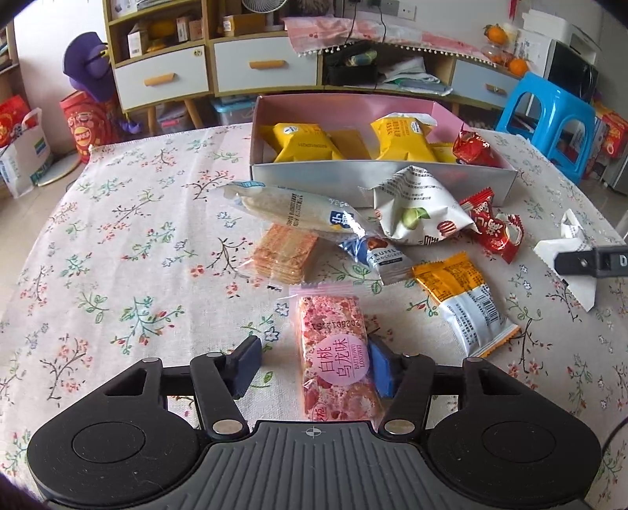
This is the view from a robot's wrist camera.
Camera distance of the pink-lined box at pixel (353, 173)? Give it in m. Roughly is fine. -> 0.22 m or so.
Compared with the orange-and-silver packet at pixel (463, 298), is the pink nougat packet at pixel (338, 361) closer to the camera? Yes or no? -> Yes.
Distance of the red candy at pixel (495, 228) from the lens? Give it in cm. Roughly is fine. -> Estimated at 20 cm.
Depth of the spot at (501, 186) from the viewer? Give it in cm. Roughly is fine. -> Looks like 24 cm.
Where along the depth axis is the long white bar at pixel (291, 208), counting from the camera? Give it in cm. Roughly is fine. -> Looks like 19 cm.
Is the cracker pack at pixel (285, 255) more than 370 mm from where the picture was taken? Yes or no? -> No.
